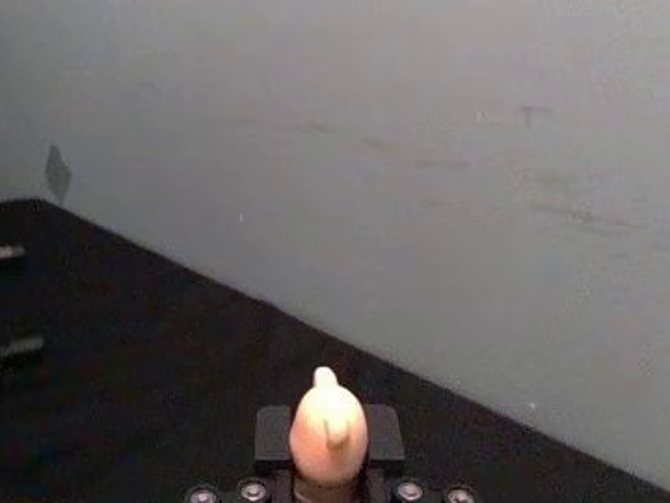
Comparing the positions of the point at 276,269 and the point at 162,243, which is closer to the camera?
the point at 276,269

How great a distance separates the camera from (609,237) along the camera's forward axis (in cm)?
43.4

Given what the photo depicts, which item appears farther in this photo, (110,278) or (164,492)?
(110,278)

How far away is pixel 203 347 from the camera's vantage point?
0.609 meters

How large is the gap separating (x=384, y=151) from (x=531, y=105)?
0.396ft

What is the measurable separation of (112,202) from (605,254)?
0.548 m

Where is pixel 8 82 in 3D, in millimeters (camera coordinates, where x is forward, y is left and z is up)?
(873, 405, 209)

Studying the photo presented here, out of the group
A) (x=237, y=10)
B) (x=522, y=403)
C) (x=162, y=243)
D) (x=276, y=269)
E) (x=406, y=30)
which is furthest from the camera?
(x=162, y=243)

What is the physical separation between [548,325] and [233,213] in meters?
0.302

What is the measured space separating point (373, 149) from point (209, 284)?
0.826 feet

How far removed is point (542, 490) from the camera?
464 millimetres

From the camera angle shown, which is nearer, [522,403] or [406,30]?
[406,30]

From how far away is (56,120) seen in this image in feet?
2.698

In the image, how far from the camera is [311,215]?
0.595 m

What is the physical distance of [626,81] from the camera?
392 mm

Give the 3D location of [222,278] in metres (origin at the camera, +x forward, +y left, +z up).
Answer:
(0.711, 0.110, -0.025)

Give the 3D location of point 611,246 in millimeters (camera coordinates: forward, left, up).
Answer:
(435, -160, 3)

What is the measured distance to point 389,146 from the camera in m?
0.515

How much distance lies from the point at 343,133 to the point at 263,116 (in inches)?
3.39

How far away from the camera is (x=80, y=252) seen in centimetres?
77.3

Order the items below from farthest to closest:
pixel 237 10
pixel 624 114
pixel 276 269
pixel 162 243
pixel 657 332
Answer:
pixel 162 243 → pixel 276 269 → pixel 237 10 → pixel 657 332 → pixel 624 114

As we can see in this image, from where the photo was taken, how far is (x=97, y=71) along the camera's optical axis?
73.0 centimetres

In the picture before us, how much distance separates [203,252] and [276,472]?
1.921 feet
